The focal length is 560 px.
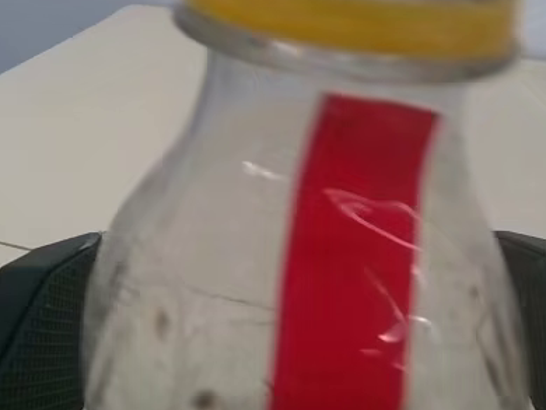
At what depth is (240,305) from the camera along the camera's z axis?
7.7cm

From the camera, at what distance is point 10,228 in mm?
241

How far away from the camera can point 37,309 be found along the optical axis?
0.222ft

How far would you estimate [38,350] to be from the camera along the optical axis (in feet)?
0.220
